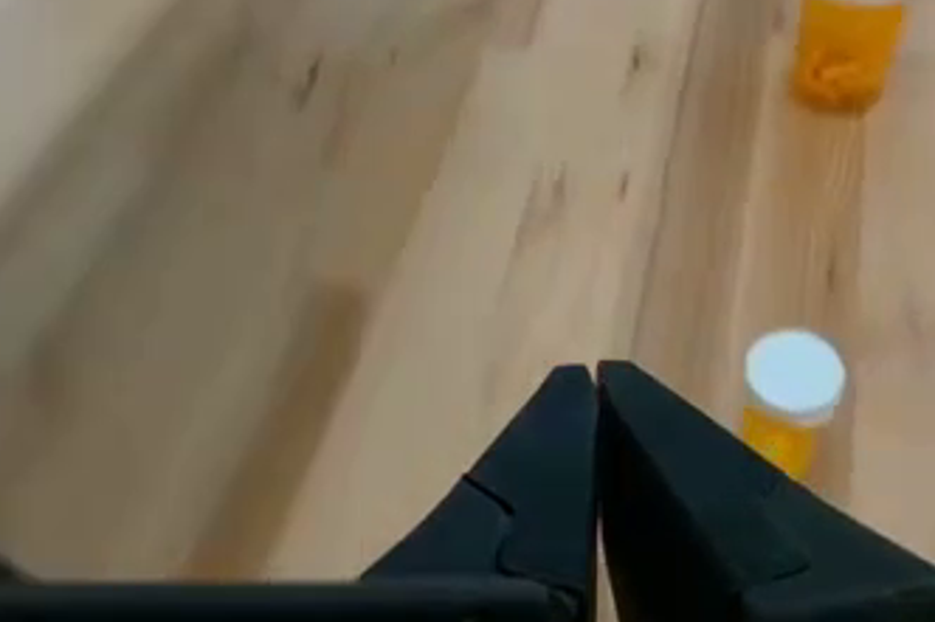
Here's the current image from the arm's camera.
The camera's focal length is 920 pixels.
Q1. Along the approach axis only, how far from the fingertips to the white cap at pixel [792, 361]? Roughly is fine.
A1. I'd say 5 inches.

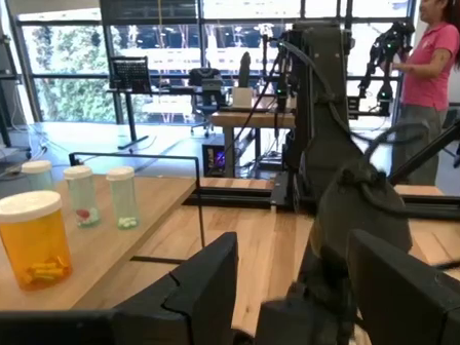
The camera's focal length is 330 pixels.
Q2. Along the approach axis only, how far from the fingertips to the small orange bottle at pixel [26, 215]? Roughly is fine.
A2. I'd say 5 inches.

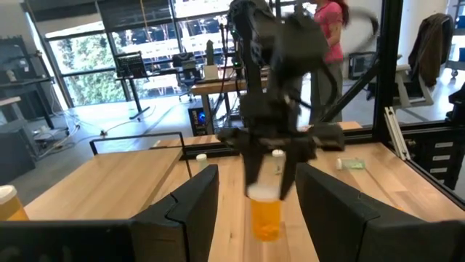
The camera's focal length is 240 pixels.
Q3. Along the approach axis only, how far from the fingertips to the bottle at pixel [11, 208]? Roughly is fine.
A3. I'd say 5 inches.

